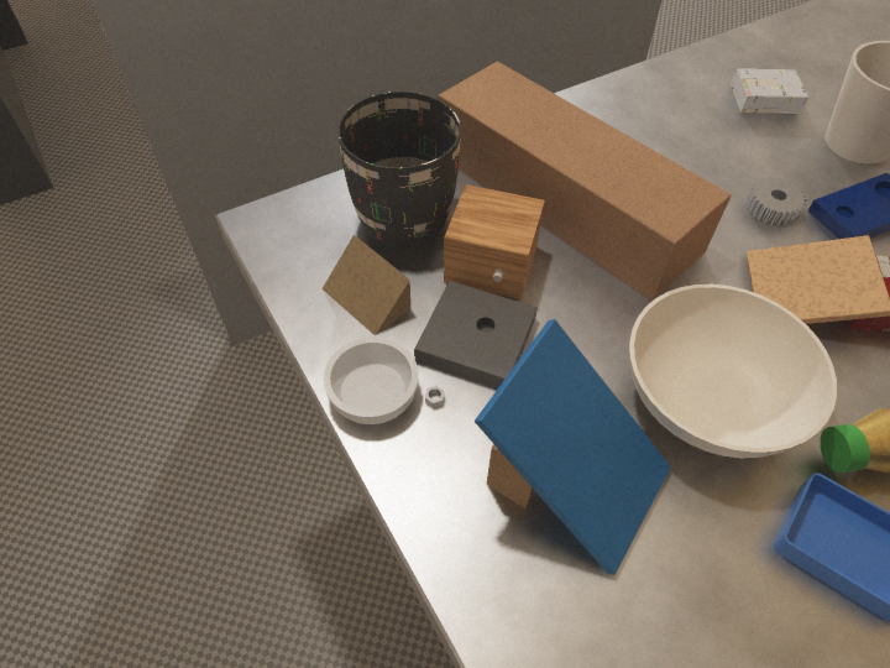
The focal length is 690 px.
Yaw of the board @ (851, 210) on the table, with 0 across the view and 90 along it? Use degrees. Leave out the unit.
25
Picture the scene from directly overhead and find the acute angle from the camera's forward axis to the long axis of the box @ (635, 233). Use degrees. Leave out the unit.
45
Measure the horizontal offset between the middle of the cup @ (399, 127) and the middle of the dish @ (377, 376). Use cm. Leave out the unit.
18
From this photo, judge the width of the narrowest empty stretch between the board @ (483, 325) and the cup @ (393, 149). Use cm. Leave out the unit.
5
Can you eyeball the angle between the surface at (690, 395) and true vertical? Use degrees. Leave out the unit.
90
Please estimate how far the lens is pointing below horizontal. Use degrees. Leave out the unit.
54
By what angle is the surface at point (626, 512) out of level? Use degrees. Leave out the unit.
40
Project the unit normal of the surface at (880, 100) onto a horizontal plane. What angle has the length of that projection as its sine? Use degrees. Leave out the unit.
81
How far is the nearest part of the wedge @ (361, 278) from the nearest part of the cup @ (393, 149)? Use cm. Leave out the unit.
2
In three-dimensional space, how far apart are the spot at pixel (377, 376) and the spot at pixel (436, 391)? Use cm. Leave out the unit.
5
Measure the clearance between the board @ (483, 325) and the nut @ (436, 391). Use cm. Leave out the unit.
2
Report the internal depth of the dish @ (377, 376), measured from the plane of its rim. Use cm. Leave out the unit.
2
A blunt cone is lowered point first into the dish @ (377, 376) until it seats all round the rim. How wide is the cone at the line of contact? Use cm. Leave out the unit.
6
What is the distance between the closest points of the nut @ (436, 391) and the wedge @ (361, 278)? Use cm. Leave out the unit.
7
